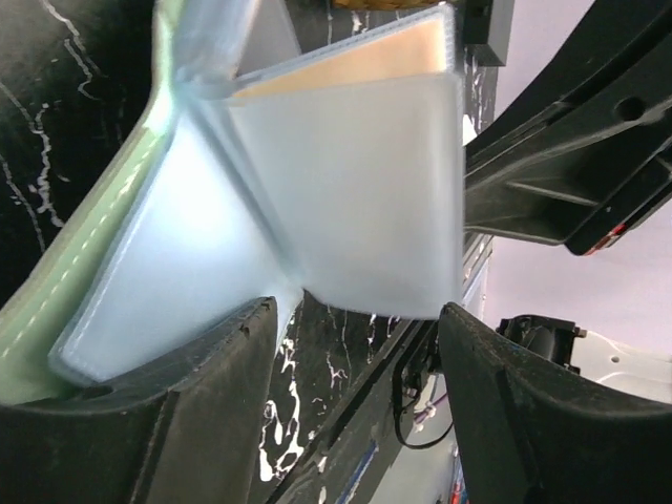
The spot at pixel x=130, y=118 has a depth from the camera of 146mm.
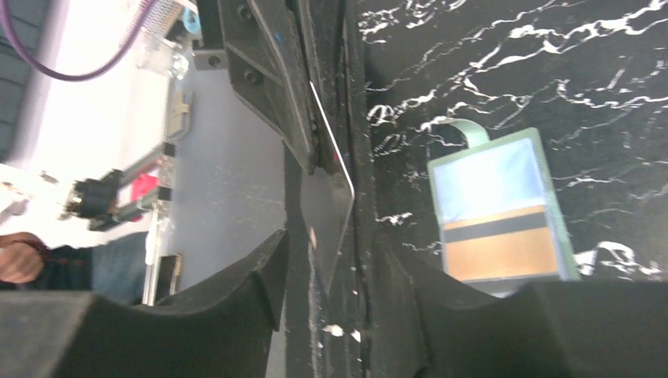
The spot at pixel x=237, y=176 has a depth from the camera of 604mm.
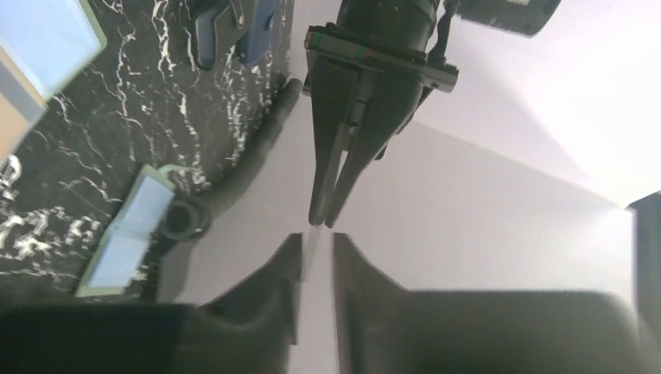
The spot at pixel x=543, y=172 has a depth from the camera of 945mm.
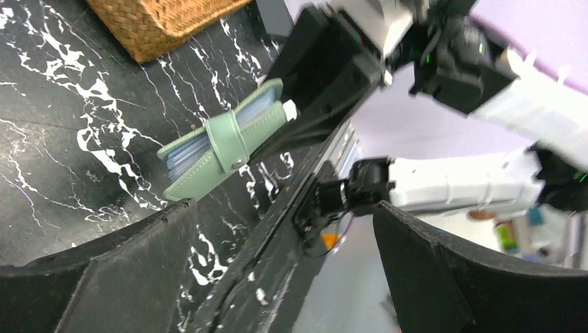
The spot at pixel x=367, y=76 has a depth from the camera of 203mm.
